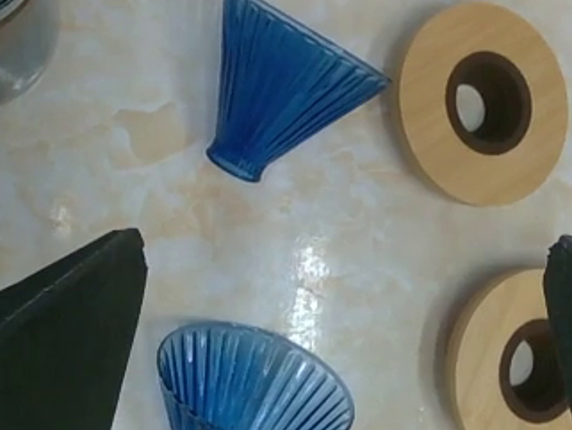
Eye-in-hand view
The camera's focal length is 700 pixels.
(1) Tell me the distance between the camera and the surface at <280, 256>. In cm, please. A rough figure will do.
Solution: Depth: 38 cm.
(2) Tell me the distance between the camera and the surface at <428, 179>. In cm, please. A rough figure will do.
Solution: Depth: 38 cm.
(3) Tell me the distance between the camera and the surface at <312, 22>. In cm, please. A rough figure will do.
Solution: Depth: 38 cm.
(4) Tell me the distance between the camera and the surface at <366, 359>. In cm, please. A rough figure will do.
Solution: Depth: 40 cm.
